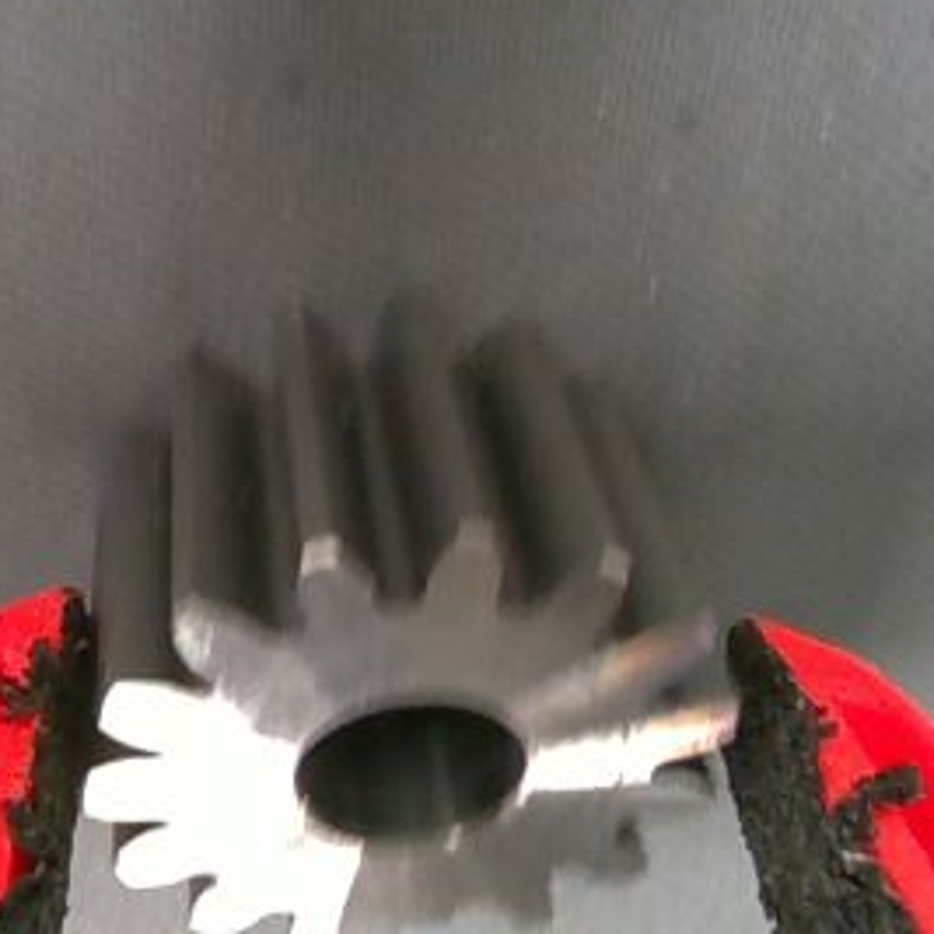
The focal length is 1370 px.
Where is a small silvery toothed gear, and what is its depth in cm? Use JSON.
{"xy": [411, 659], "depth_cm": 7.7}
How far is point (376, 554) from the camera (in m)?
0.079
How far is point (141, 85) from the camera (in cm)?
8.4
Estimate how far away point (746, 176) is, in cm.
9.0
